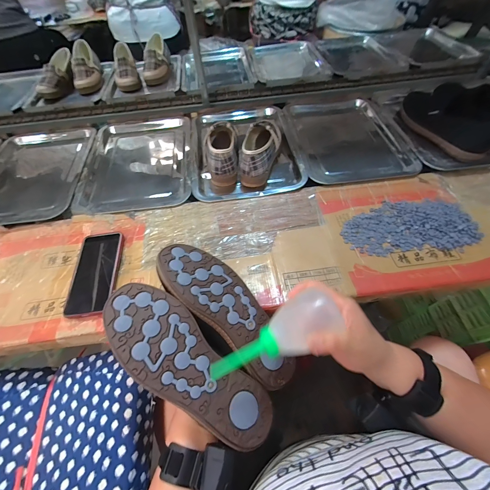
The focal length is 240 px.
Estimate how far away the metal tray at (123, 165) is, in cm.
63.0
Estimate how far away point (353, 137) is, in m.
0.634
